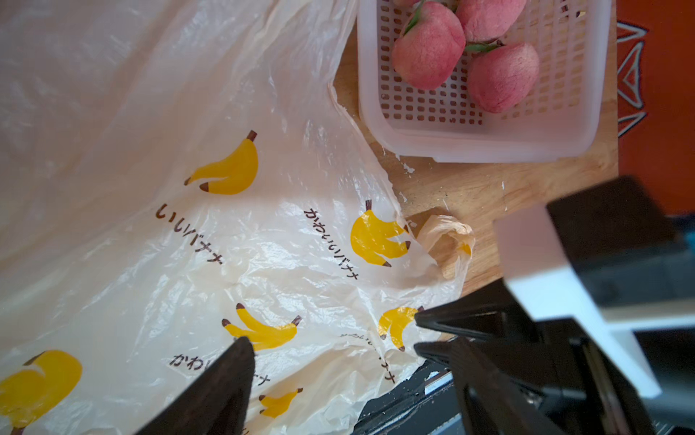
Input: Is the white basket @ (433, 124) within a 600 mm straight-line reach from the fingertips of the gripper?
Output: Yep.
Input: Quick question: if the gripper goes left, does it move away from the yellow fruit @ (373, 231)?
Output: Yep.
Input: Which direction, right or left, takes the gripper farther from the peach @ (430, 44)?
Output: Left.
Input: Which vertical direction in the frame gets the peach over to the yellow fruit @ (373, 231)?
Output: Down.
